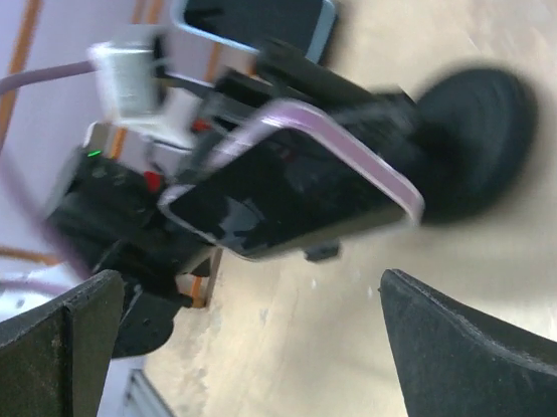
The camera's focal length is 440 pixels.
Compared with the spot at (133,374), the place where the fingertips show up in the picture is higher.
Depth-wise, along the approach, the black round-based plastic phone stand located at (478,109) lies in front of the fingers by 0.14 metres.
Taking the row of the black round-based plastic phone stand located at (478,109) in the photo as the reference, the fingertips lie below it.
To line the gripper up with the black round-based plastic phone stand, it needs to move 0.14 metres right.
